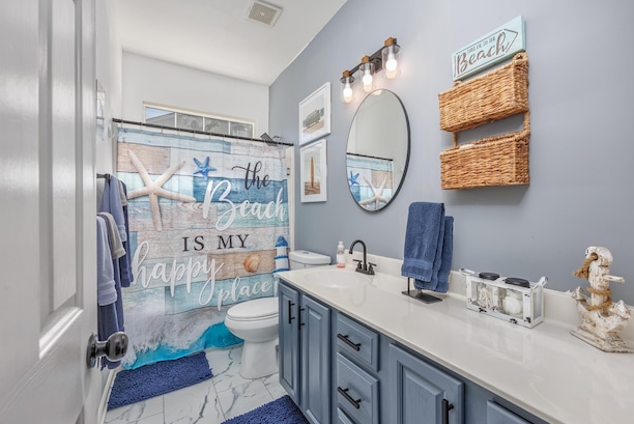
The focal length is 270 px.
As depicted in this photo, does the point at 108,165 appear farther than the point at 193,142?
No

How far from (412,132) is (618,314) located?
1068mm

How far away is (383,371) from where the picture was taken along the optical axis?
970 millimetres

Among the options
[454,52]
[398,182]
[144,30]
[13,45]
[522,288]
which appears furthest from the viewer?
[144,30]

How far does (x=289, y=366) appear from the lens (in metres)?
1.60

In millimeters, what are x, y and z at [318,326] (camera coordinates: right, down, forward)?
(7, 545, 1314)

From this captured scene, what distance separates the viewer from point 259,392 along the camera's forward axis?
1.81 metres

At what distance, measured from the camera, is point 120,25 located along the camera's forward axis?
2.19 m

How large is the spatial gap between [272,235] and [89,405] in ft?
6.37

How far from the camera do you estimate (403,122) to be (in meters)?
1.53

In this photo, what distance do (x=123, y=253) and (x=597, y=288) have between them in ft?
6.09

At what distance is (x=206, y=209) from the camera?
90.1 inches

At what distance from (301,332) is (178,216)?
4.54ft

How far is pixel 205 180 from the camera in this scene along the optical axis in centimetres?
229

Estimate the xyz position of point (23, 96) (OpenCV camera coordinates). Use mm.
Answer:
(-372, -146, 345)

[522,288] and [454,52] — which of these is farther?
[454,52]

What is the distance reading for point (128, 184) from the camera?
2007mm

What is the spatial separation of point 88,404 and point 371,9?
225 cm

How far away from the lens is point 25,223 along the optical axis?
1.13 feet

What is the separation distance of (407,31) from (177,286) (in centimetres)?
235

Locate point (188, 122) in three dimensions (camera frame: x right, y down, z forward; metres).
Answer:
(-1.34, -0.92, 2.84)

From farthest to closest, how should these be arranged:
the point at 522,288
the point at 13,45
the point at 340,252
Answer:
the point at 340,252 → the point at 522,288 → the point at 13,45

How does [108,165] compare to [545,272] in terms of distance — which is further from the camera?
[108,165]
